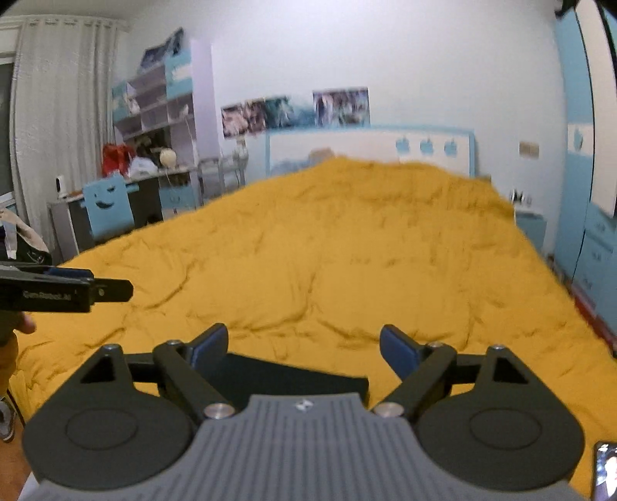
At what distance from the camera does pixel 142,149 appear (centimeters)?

approx. 274.2 cm

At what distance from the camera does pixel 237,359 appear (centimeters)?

approx. 45.4 cm

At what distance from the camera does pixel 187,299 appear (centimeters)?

approx. 67.2 cm

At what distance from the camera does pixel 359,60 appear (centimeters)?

approx. 177.5 cm

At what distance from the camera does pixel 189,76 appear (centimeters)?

approx. 198.1 cm

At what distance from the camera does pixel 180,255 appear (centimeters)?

approx. 91.8 cm

